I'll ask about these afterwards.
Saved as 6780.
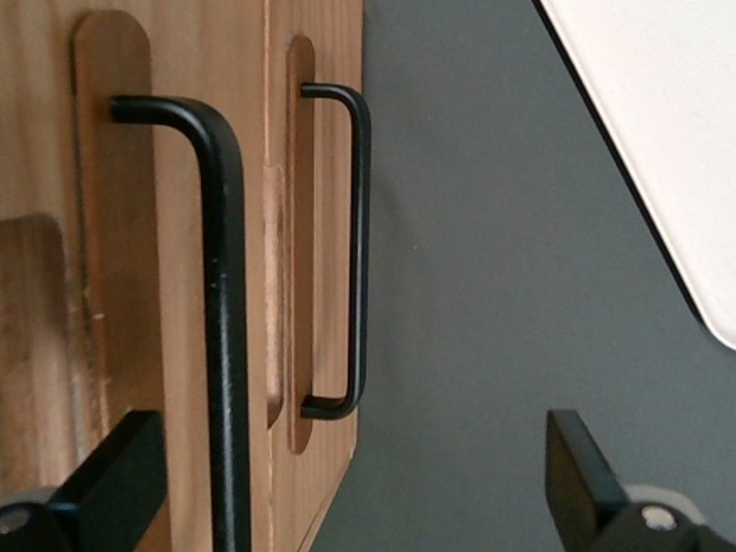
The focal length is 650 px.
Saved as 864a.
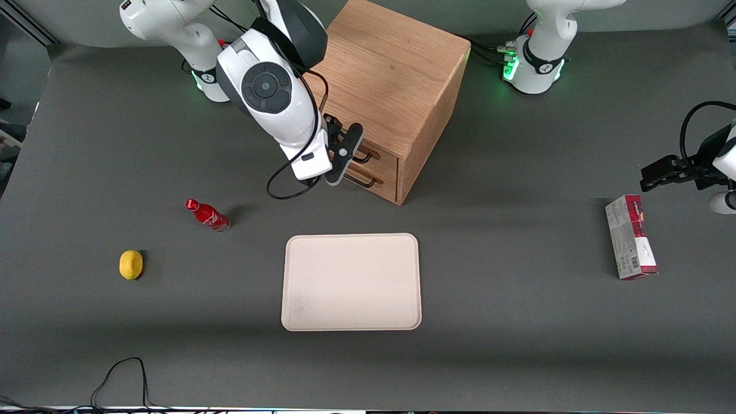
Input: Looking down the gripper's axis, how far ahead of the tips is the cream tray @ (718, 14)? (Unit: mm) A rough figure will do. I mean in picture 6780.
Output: The cream tray @ (718, 14): 248 millimeters.
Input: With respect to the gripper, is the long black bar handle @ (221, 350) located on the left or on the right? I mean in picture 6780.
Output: left
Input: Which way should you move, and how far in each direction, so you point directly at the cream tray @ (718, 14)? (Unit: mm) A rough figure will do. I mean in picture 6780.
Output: About 204 millimeters right and 133 millimeters up.
